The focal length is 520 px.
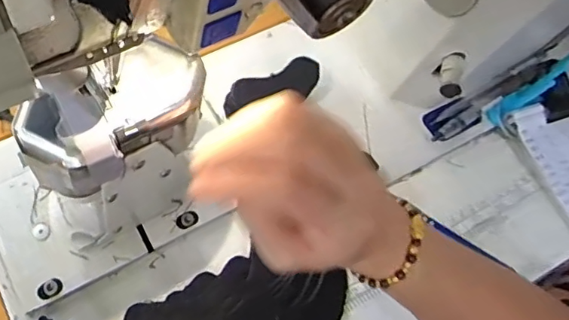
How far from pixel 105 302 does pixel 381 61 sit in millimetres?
303

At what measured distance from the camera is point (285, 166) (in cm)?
21.3

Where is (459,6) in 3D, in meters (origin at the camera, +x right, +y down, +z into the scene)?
(0.116, -0.107, 0.385)

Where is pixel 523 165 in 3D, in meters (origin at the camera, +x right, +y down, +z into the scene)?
(0.205, 0.002, 0.519)

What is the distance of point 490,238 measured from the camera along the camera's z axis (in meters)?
0.465

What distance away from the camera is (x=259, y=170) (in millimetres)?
214

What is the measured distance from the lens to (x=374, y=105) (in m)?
0.494

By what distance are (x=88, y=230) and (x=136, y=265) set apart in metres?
0.048

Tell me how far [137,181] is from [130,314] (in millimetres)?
98

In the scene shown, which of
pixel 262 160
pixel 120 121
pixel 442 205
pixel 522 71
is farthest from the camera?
pixel 522 71

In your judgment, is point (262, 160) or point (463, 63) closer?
point (262, 160)

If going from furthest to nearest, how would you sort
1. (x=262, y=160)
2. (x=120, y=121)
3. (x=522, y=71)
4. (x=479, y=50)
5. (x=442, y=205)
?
(x=522, y=71) → (x=442, y=205) → (x=479, y=50) → (x=120, y=121) → (x=262, y=160)

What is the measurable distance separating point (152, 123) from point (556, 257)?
0.368 meters

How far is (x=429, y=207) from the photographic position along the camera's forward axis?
47.1cm

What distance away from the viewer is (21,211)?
0.378m

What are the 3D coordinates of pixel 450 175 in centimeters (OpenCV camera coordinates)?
(13.8, 1.1, 49.3)

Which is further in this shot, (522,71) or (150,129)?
(522,71)

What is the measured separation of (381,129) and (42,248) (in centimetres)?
30.7

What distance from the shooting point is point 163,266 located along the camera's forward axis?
399 mm

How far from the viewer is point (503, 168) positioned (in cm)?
51.8

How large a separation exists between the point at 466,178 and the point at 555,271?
0.094m

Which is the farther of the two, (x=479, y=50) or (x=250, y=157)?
(x=479, y=50)

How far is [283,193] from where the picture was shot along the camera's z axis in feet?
0.710
